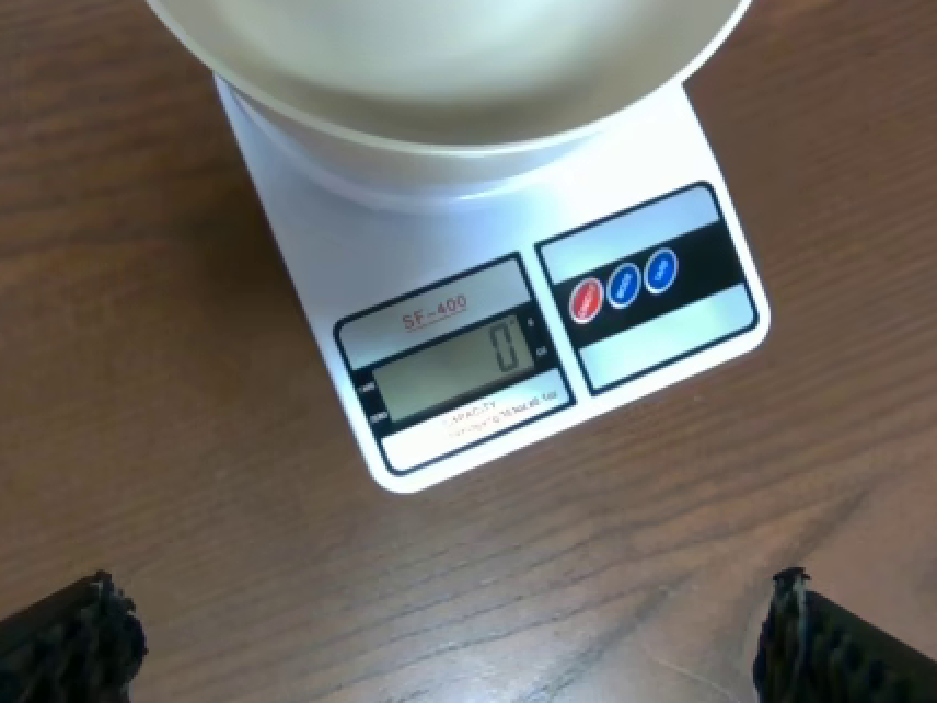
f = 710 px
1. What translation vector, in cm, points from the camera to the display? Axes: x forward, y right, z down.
(23.8, 0.8, -0.7)
